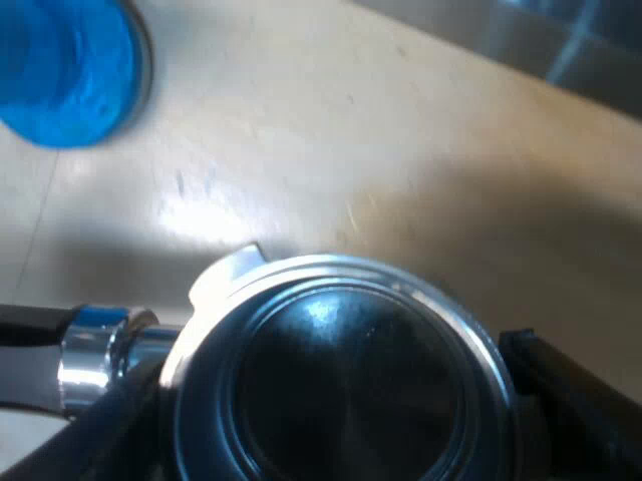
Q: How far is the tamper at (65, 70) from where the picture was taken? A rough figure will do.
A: 0.16 meters
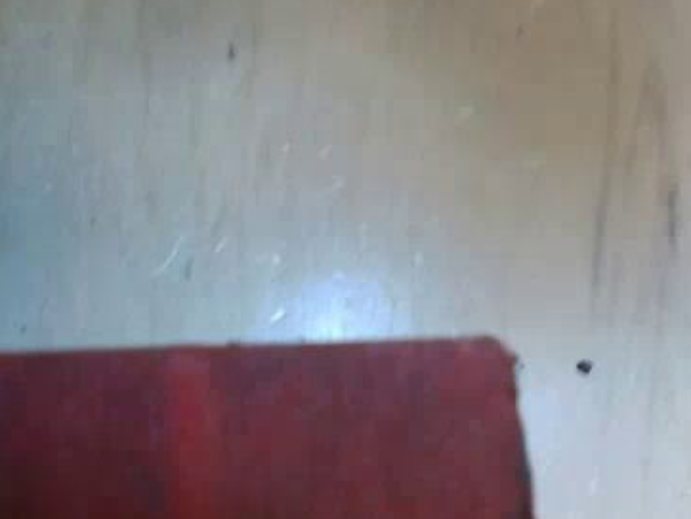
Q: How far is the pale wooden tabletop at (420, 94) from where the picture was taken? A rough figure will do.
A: 0.29 meters
